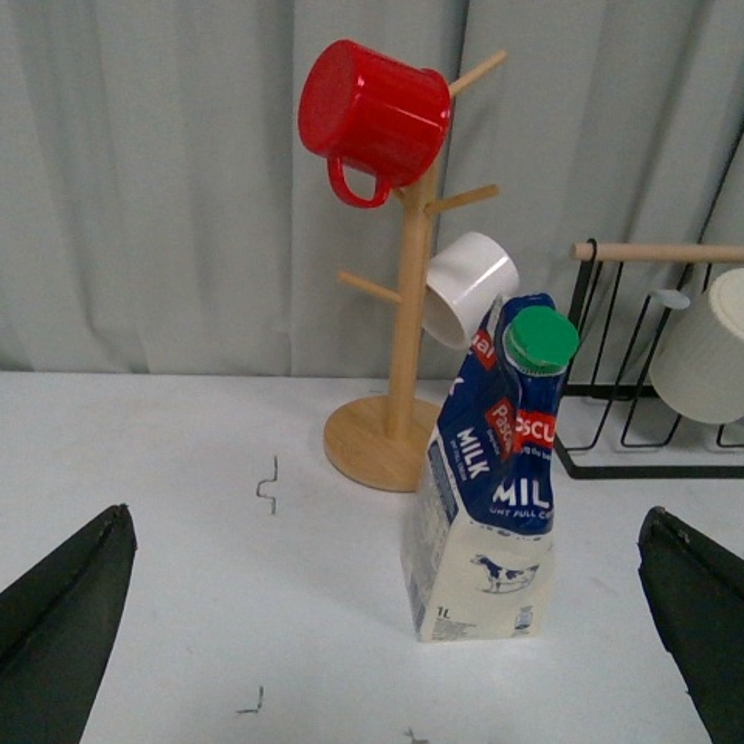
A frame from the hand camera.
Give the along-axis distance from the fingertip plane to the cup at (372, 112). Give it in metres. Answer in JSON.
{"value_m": 0.301}
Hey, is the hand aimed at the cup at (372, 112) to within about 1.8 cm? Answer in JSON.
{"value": false}
